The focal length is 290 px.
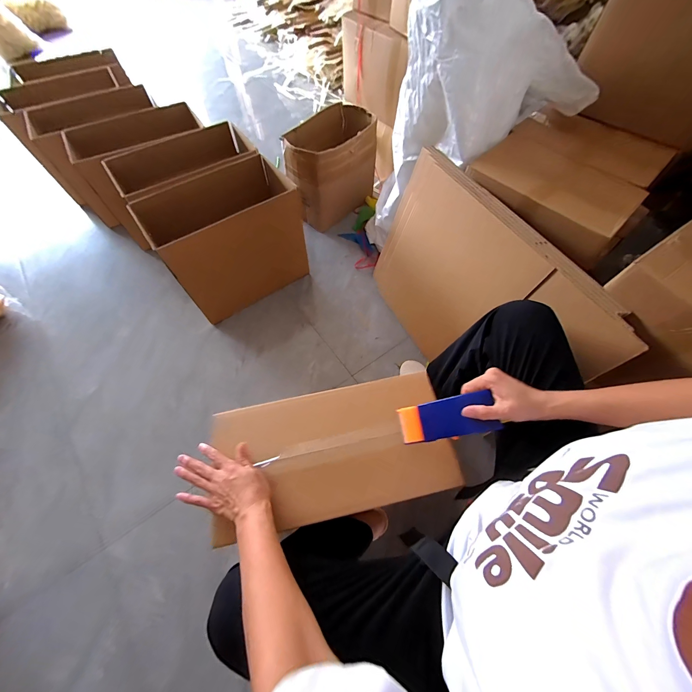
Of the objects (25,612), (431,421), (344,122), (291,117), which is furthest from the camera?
(291,117)

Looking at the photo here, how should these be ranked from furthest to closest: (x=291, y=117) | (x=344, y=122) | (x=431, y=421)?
1. (x=291, y=117)
2. (x=344, y=122)
3. (x=431, y=421)

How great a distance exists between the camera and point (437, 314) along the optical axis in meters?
0.85

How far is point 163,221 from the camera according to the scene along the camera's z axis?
2.955 ft

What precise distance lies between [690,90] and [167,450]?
155.4 cm

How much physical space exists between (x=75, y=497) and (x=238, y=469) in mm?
690

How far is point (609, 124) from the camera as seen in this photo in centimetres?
76.6

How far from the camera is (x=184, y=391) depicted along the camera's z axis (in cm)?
88.6

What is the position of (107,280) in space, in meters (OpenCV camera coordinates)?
(-0.877, -0.242, 1.082)

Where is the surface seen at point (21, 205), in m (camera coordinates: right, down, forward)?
(-1.674, -0.727, 1.520)

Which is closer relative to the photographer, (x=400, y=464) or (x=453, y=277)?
(x=400, y=464)

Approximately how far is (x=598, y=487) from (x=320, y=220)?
4.099 feet

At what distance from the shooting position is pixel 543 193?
65.7 centimetres

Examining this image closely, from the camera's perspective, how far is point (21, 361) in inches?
37.32

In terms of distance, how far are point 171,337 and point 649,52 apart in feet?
4.64

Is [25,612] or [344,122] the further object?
[344,122]

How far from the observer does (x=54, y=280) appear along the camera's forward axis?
1103 millimetres

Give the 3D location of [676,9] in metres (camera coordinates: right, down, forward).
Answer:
(0.639, -0.650, 0.568)

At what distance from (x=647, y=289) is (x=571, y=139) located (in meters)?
0.50

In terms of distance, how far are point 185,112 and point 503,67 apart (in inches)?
39.32

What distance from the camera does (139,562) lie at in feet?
2.33

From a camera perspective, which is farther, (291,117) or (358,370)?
(291,117)

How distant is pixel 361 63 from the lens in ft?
3.63
